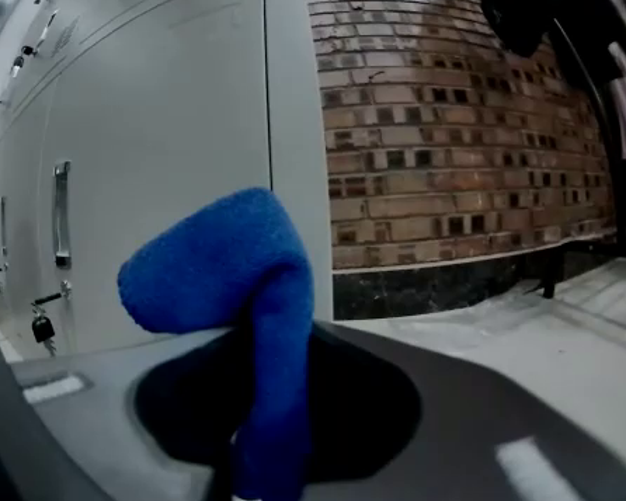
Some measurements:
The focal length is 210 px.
1. the depth at the brick wall at [463, 112] (inches)?
approximately 19.4 inches
2. The cloth at [230, 272]: more than 7 inches from the lens or not? Reply YES or NO.
NO
3. Where along the depth axis is the spot at [171, 139], counting from the camera (inches)?
approximately 4.3 inches
4. Is the spot at [396, 209] nearer the camera than the spot at [438, 344] is? Reply YES or NO.
NO
5. Work out how far the spot at [448, 229] is from the camera's viewpoint. Report lengths in inches.
approximately 21.6 inches
